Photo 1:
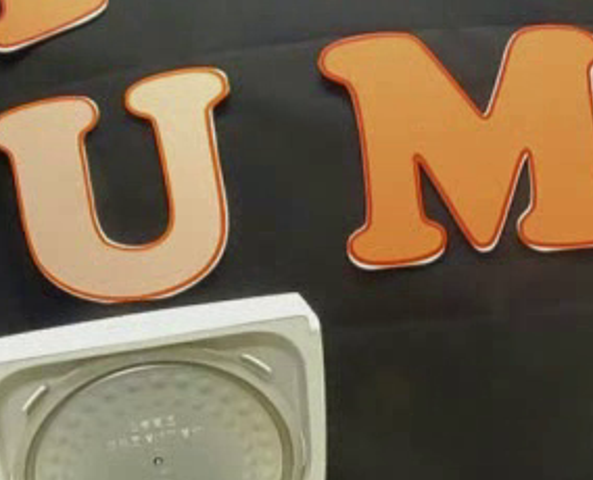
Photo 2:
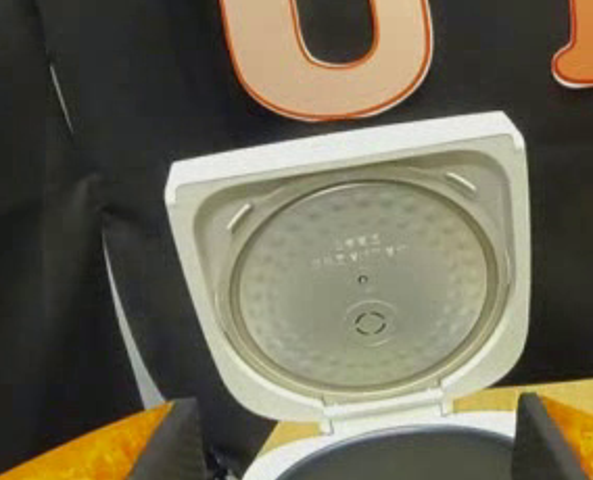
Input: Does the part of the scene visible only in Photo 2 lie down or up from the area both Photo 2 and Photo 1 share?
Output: down
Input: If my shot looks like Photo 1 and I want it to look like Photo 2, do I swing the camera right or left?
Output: left
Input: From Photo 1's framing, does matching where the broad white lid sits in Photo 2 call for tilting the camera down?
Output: yes
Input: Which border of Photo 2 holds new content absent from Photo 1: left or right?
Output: left
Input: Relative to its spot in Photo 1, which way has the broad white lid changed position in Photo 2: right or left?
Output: right
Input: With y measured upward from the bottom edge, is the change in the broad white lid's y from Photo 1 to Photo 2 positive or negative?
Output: positive
